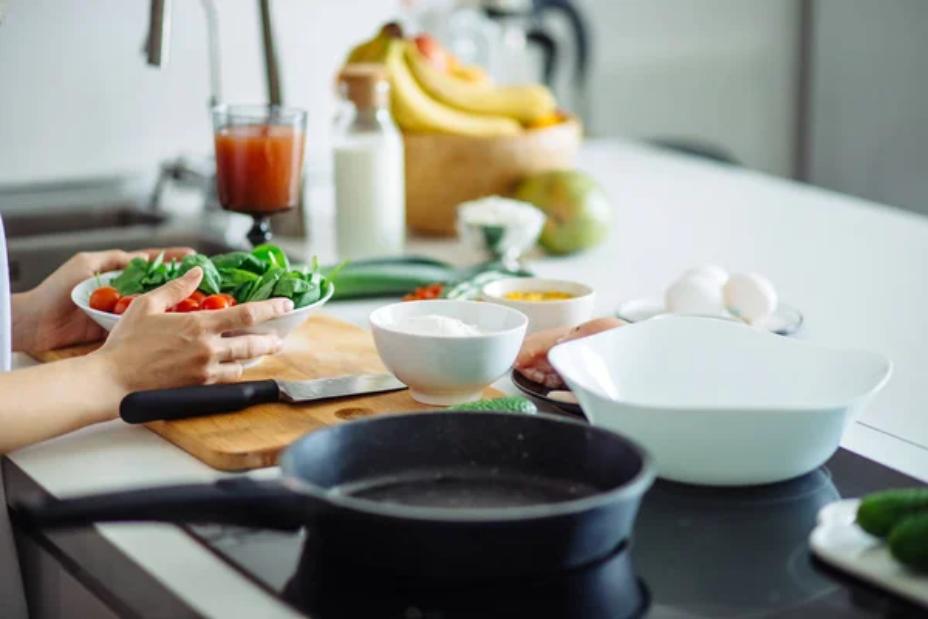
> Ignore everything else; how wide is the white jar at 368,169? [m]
0.08 metres
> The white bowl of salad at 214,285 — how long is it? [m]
0.22 metres
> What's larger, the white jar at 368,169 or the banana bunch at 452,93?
the banana bunch
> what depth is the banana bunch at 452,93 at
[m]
2.34 metres
